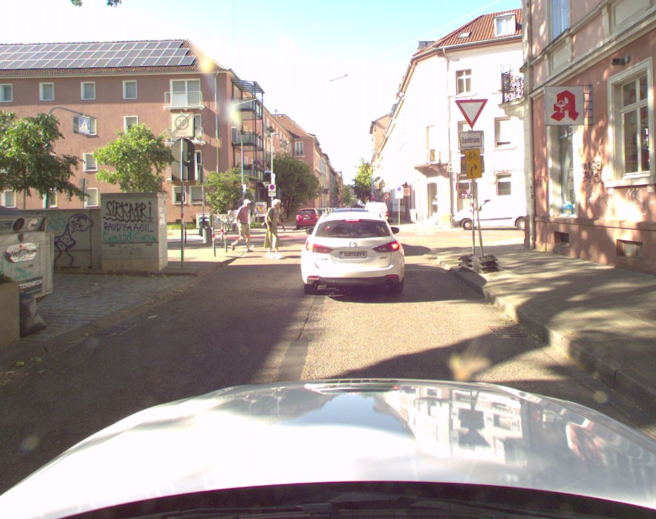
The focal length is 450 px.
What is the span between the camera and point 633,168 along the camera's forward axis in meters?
8.22

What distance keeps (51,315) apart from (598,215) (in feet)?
32.9

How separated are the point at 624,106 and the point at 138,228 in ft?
35.7

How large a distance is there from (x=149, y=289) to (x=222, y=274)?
201 centimetres

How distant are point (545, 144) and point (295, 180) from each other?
34.1m

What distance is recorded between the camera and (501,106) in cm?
1283

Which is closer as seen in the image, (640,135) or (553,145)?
(640,135)

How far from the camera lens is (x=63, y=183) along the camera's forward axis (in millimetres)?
17197

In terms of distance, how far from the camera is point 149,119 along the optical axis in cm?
3516

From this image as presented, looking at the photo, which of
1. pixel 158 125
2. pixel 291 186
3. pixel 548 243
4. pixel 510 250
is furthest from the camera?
pixel 291 186

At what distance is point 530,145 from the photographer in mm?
11892

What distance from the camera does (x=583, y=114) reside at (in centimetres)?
898

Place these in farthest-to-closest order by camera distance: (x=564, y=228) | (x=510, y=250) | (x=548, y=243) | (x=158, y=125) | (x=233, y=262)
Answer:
1. (x=158, y=125)
2. (x=233, y=262)
3. (x=510, y=250)
4. (x=548, y=243)
5. (x=564, y=228)

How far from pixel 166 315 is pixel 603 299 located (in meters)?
6.26

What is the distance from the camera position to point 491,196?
24390mm

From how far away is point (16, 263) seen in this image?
6562 millimetres

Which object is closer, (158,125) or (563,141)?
(563,141)

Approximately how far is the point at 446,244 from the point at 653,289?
10.2 metres

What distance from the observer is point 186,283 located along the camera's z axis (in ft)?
33.0

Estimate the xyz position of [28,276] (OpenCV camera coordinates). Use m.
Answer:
(-4.24, 0.19, 6.74)

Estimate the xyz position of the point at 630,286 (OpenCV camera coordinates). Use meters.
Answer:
(4.55, 0.39, 6.53)

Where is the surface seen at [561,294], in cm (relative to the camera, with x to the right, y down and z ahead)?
(343, 50, 645)
